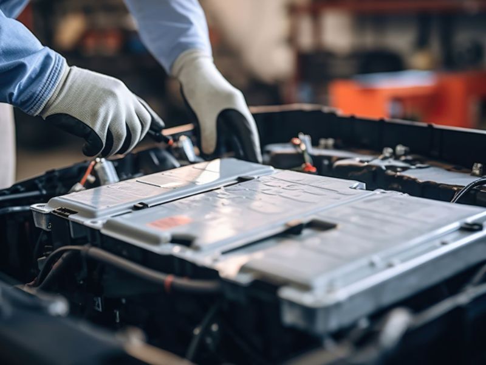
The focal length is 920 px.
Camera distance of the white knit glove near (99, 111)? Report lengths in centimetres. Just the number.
156.5
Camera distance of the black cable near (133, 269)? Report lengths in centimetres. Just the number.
118.7
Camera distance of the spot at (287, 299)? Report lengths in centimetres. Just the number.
104.2
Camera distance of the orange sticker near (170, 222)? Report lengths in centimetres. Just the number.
125.8
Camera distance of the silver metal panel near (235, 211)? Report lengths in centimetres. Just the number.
129.3
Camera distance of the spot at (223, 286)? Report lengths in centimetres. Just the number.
111.0
